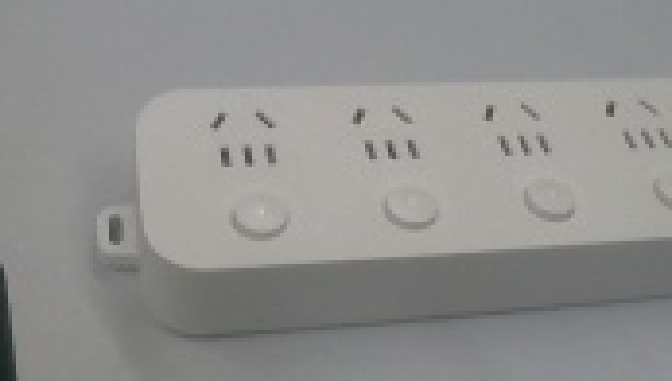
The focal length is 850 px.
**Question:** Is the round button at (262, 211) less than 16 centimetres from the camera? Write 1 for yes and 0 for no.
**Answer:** 0

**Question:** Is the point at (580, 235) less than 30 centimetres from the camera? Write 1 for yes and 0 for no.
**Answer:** 1

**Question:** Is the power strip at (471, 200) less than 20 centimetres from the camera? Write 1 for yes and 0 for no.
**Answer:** 0

